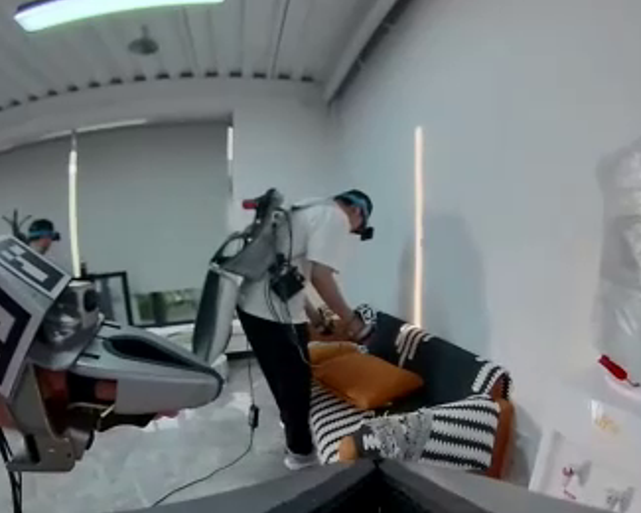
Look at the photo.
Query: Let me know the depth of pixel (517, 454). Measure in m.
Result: 0.778 m.
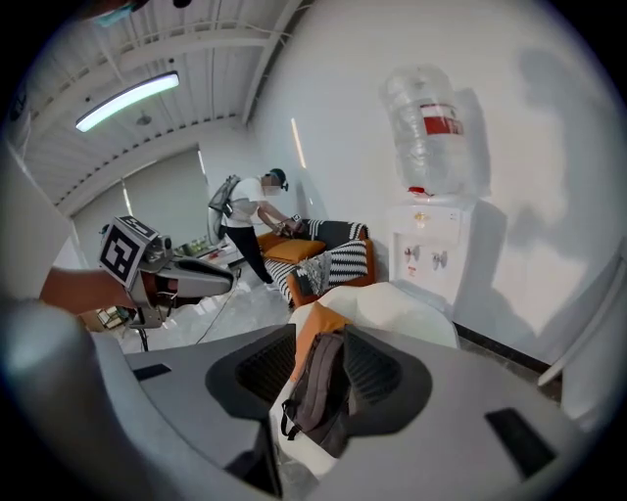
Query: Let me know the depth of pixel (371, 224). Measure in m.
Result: 0.977 m.
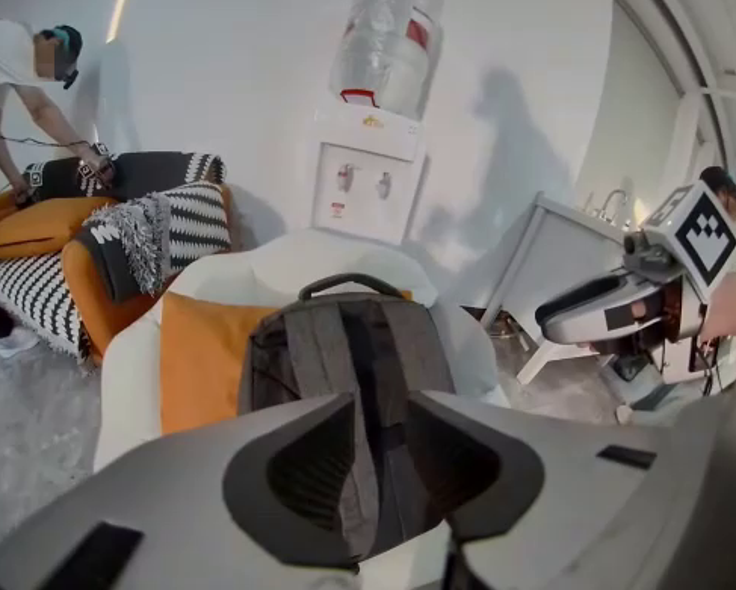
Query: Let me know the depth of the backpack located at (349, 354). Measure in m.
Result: 0.254 m.
